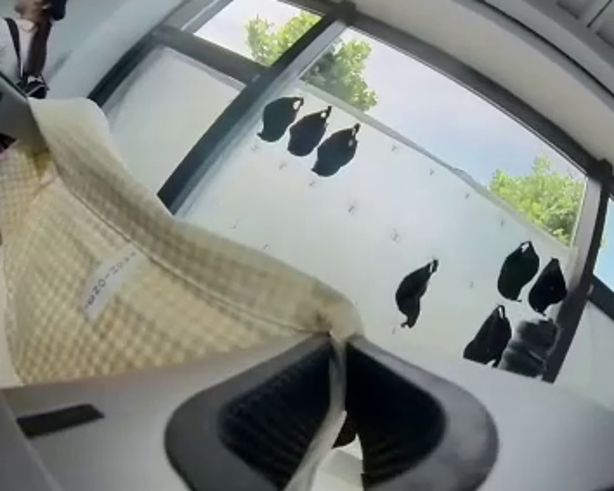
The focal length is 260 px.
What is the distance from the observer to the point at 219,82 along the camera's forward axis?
1134 millimetres

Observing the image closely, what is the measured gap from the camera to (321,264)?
39.79 inches

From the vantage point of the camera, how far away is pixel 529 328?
0.404 meters

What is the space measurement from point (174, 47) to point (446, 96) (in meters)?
1.502

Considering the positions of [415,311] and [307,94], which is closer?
[415,311]

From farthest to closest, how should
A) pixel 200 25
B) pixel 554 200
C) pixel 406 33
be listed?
pixel 200 25 > pixel 406 33 > pixel 554 200

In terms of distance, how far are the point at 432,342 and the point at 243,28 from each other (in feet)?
6.079

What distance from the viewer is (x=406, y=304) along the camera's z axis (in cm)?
95.1

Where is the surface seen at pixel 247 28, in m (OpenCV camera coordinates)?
(-0.380, -1.216, 1.198)

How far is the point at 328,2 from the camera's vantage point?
1120 mm

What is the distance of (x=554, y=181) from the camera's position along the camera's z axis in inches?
36.81

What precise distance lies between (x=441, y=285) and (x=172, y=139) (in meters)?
1.336

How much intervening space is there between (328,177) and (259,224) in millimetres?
341

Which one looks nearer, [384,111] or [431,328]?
[431,328]

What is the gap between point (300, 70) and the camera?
1.111 meters

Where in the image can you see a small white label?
(104,281)

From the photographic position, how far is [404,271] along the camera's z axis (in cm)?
97.2

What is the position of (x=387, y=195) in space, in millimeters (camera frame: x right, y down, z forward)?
(326, -202, 1013)
